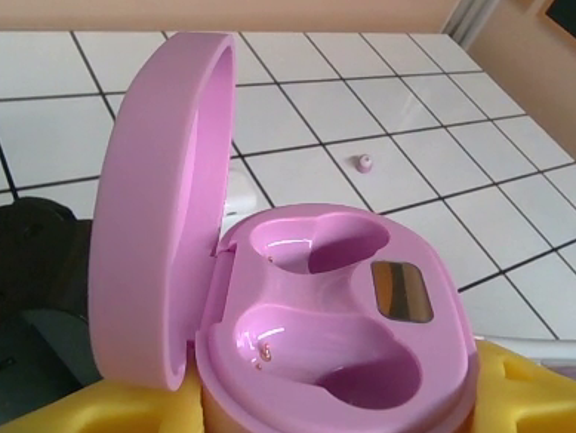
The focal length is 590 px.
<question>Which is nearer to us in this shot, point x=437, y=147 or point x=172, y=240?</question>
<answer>point x=172, y=240</answer>
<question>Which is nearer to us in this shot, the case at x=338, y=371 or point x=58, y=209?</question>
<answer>the case at x=338, y=371</answer>
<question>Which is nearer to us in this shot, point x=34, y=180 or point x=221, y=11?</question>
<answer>point x=34, y=180</answer>
